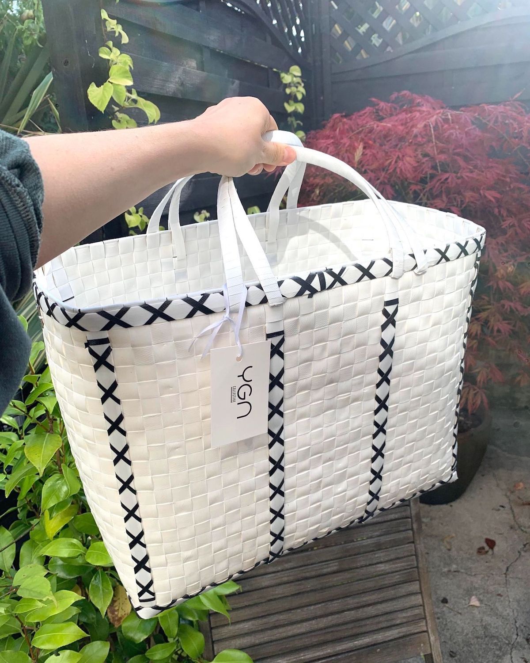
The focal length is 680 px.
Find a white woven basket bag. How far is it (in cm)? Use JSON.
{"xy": [320, 375], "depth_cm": 76.3}
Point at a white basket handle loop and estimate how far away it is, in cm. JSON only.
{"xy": [352, 176], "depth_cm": 79.9}
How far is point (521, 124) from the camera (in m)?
1.344
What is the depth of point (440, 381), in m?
0.889
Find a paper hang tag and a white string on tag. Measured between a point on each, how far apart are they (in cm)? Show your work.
Paper hang tag: pixel (239, 392), depth ≈ 70.1 cm
White string on tag: pixel (222, 321), depth ≈ 66.2 cm
Offset across the image ≈ 7.4 cm
Depth offset = 70.1 − 66.2 = 3.9 cm
Straight-line distance = √(offset across the image² + depth offset²) = √(7.4² + 3.9²) = 8.4 cm
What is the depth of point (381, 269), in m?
0.761
